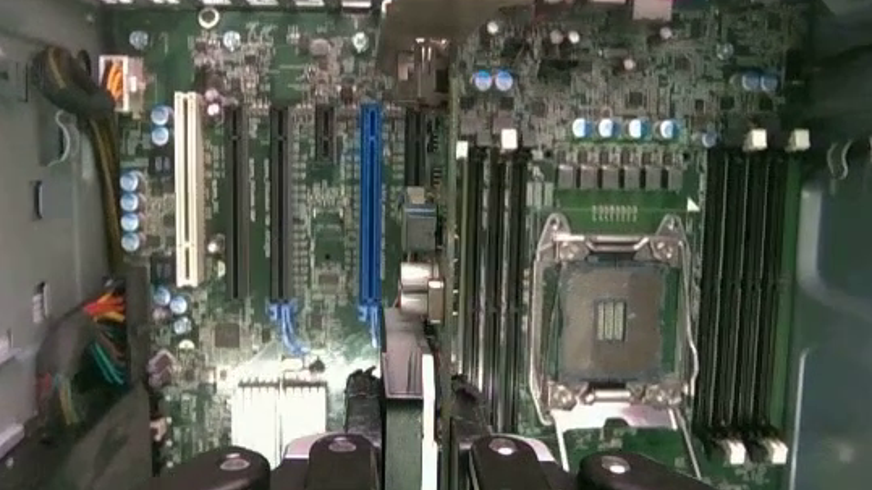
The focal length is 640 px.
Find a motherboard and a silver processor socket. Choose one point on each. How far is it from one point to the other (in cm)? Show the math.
Motherboard: pixel (324, 243), depth ≈ 29.9 cm
Silver processor socket: pixel (609, 314), depth ≈ 30.5 cm
Gap across the image ≈ 14.0 cm
Depth gap = 30.5 - 29.9 = 0.6 cm
Straight-line distance = sqrt(gap across the image^2 + depth gap^2) = sqrt(14.0^2 + 0.6^2) = 14.0 cm
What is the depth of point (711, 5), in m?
0.29
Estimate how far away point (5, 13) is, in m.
0.21
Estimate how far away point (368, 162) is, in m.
0.29
